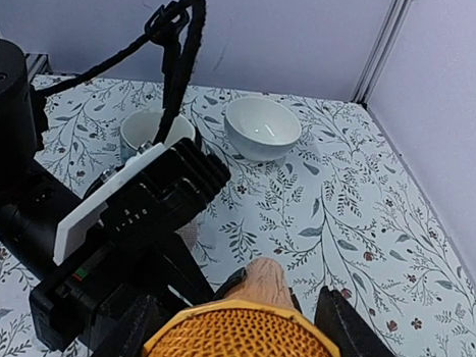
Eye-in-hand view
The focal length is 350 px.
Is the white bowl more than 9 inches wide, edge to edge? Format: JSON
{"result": false}
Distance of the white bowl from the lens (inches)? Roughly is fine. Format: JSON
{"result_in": 21}
